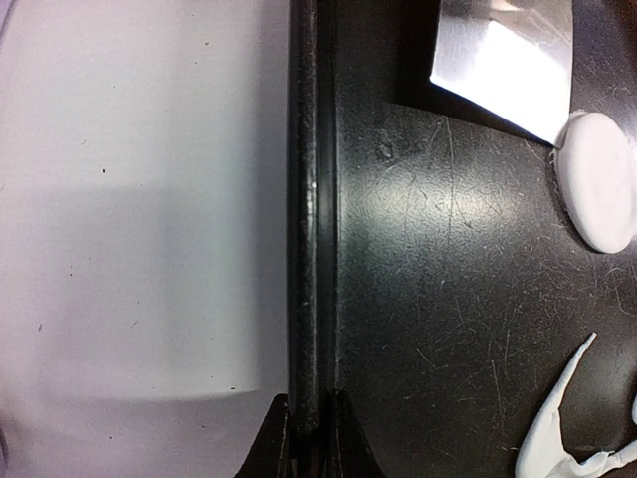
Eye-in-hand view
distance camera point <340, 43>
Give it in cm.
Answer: It's roughly 9 centimetres from the lens.
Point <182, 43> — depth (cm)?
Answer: It's about 9 centimetres away.
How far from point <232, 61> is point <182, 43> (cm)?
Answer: 2 centimetres or so.
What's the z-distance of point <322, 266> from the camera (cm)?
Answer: The camera is 8 centimetres from point <322, 266>.
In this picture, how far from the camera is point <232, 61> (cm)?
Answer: It's roughly 9 centimetres from the lens.
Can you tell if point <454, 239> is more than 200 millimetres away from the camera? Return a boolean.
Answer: false
